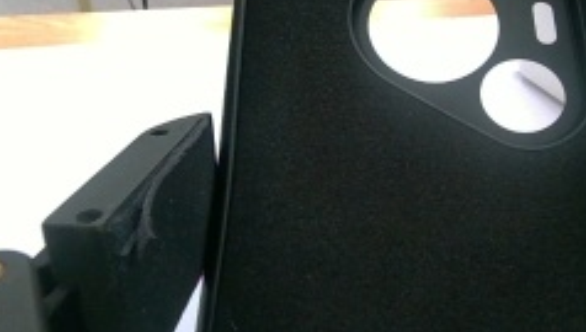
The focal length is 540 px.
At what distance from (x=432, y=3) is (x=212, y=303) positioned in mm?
509

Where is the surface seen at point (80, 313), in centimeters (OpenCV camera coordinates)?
(-2.5, 1.8, 7.0)

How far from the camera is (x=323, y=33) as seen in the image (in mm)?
102

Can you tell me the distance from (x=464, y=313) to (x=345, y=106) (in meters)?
0.04

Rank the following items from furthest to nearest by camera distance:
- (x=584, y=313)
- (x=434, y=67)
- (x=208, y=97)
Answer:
(x=434, y=67) > (x=208, y=97) > (x=584, y=313)

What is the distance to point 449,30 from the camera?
423 millimetres

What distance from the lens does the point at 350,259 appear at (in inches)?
3.33

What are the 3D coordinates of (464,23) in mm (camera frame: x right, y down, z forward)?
(147, -123, 440)

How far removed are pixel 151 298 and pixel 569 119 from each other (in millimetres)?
73

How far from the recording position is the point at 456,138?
9.0cm

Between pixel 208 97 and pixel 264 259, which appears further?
pixel 208 97

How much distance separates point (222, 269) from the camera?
0.286 ft

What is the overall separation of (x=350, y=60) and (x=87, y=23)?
0.37 meters

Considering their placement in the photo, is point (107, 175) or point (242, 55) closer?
point (107, 175)

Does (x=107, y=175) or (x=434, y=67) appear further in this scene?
(x=434, y=67)

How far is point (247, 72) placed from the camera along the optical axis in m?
0.10

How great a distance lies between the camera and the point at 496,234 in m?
0.08

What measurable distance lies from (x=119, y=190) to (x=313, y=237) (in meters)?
0.03

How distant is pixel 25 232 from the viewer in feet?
0.72

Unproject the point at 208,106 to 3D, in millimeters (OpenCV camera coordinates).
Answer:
(-45, -33, 302)

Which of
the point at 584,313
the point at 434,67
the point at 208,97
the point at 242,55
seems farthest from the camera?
the point at 434,67

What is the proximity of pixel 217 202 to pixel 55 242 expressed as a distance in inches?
1.15

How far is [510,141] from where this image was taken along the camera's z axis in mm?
88
